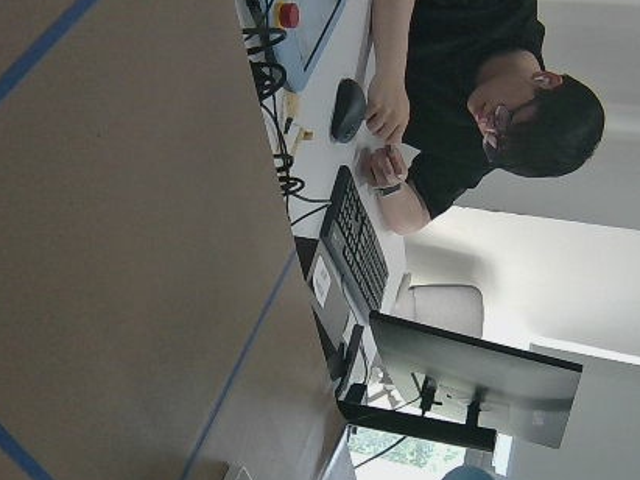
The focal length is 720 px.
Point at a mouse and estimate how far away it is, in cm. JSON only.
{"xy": [349, 108], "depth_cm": 119.1}
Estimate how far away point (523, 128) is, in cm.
138.7
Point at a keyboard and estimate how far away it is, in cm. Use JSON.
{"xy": [349, 236], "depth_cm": 132.6}
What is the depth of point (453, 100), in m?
1.54
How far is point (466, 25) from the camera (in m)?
1.45
